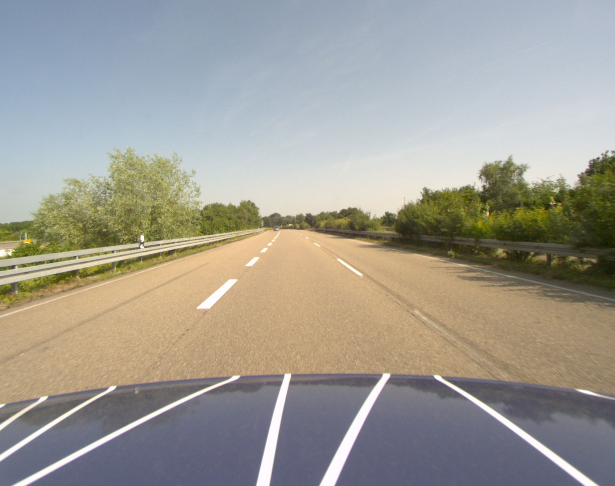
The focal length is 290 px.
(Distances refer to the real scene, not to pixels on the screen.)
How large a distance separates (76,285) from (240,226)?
46878mm

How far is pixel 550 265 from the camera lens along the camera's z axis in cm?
1061

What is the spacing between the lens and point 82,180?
57.9 ft

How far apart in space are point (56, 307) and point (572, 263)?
13.3 meters

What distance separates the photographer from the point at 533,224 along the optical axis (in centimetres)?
970

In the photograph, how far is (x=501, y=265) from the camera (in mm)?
10308

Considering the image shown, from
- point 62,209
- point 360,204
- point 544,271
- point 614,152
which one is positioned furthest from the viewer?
point 614,152

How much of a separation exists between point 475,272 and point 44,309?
454 inches

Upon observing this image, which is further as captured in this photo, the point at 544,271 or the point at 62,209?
the point at 62,209

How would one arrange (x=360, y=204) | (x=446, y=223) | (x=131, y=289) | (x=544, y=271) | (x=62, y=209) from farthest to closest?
(x=360, y=204)
(x=62, y=209)
(x=446, y=223)
(x=544, y=271)
(x=131, y=289)

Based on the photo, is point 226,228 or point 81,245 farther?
point 226,228

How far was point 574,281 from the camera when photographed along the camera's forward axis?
735 cm

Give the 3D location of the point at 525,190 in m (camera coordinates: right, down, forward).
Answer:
(29.95, -7.31, 42.29)

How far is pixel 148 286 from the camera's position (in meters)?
8.35

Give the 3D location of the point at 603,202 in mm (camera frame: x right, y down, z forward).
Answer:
(7039, -986, 7462)

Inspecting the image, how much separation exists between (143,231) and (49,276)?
1005cm

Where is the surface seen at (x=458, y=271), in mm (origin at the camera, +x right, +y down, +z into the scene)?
(4753, 880, 9735)

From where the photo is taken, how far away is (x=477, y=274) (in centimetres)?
911

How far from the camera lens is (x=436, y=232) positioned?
15047 millimetres

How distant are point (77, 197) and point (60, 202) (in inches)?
36.0

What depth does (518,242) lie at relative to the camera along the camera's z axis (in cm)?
973

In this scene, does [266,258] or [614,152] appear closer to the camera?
[266,258]

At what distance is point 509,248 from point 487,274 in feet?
7.12
